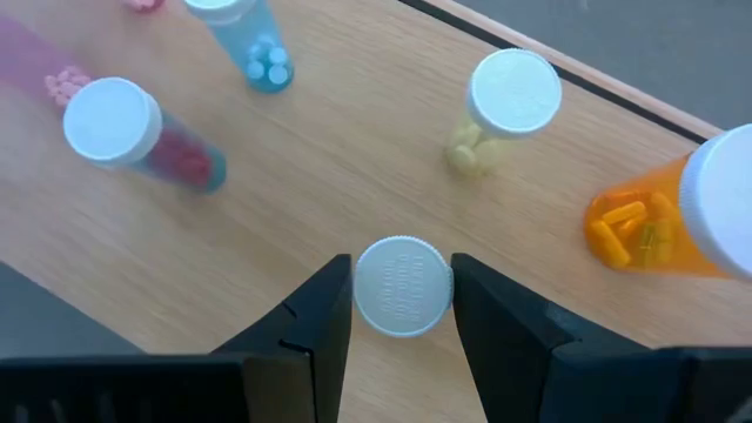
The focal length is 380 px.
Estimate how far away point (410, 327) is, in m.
0.095
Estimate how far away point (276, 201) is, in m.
0.168
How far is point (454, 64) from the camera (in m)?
0.173
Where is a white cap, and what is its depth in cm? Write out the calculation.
Pixel: (403, 272)
Edge pixels: (403, 236), (403, 336)
Apparent size = 336 - 236 = 100 px
True size ~ 2.5 cm
Depth = focal length * true size / apparent size = 380 * 2.5 / 100 = 9.5 cm
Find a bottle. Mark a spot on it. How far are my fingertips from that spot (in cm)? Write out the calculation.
Where the fingertips would meet: pixel (408, 275), depth ~ 10.9 cm
Bottle: pixel (123, 134), depth ~ 10.9 cm
Forward = object depth - fingertip depth = 10.9 - 10.9 = 0.0 cm
Right of the fingertips ~ -8.2 cm
Down from the fingertips ~ -4.0 cm
Straight-line distance = sqrt(forward**2 + right**2 + down**2) = sqrt(0.0**2 + (-8.2)**2 + (-4.0)**2) = 9.1 cm
